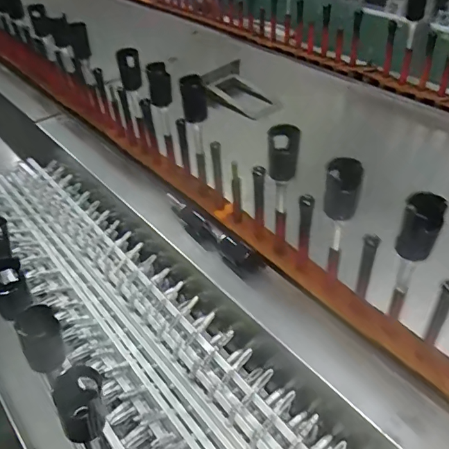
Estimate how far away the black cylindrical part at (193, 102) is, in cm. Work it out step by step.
Endpoints: (190, 74), (198, 123)
True span ≈ 8.1 cm
Apparent span = sqrt((198 - 190)^2 + (123 - 74)^2) = 50 px
Focal length ≈ 450 px
Distance from the camera = focal length * true span / apparent span = 450 * 8.1 / 50 = 72.9 cm
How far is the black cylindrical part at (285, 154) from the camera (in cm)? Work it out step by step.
Endpoints: (284, 123), (284, 182)
True span ≈ 8.0 cm
Apparent span = 182 - 123 = 59 px
Distance from the camera = focal length * true span / apparent span = 450 * 8.0 / 59 = 61.0 cm
